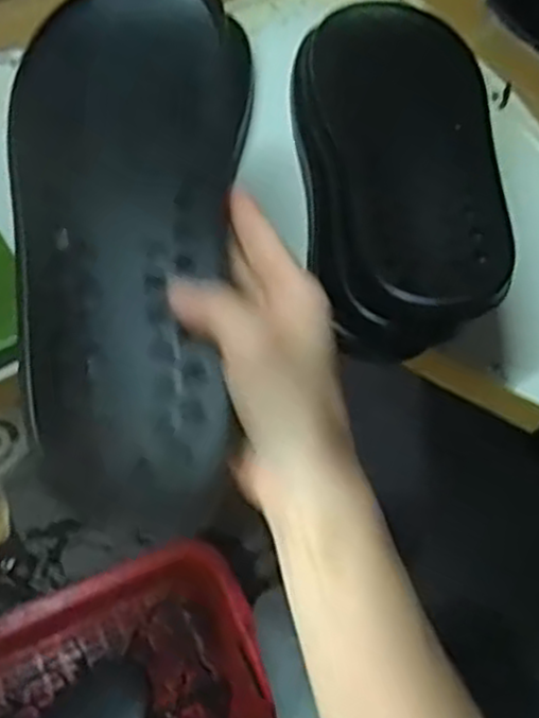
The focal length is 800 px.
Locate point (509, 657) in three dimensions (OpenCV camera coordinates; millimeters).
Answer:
(358, 446, 1206)

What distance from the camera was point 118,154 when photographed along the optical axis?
0.39 meters

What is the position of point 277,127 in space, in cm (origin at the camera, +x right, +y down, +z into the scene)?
(0.6, -17.8, 61.7)

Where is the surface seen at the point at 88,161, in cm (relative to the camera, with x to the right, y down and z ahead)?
(-8.8, -9.6, 38.4)

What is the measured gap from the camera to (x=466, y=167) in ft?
1.74

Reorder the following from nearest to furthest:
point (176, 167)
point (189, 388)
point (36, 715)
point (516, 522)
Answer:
point (189, 388), point (176, 167), point (36, 715), point (516, 522)

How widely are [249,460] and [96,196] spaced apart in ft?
0.48

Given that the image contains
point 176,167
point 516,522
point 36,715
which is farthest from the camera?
point 516,522

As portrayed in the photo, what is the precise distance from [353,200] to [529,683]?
36.50 inches

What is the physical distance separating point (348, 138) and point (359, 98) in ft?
0.13

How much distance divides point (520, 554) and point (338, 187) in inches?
34.10

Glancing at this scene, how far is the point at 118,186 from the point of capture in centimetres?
38.5

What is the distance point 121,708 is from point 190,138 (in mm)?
835

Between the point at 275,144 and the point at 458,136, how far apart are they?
13.8 cm

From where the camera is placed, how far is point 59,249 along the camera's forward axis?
368 mm

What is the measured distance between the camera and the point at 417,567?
1.32 metres

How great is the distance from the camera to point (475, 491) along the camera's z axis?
128.7cm

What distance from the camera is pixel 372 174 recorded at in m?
0.54

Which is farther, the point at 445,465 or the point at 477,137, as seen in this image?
the point at 445,465

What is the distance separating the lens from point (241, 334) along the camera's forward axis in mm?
329

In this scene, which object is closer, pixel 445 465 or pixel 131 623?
pixel 131 623

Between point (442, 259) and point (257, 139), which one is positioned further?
point (257, 139)

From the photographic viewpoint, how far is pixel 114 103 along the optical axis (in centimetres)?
39.9
